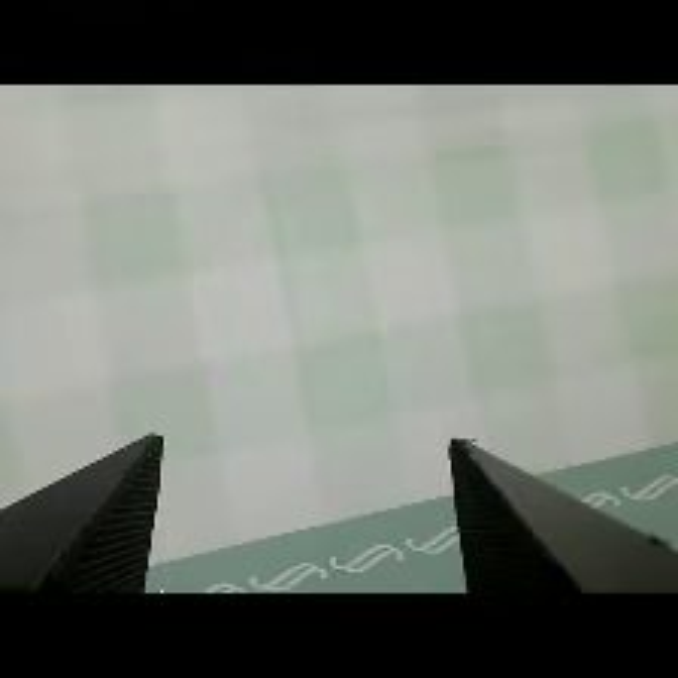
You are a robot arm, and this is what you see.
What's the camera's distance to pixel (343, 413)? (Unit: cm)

About 32.1 cm.

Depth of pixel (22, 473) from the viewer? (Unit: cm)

About 29.7 cm.

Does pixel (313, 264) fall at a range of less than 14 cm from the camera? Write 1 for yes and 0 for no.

0

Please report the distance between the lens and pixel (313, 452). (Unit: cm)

About 31.7 cm.

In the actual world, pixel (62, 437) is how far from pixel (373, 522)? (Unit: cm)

About 13.7 cm.

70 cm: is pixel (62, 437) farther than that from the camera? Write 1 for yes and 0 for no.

0

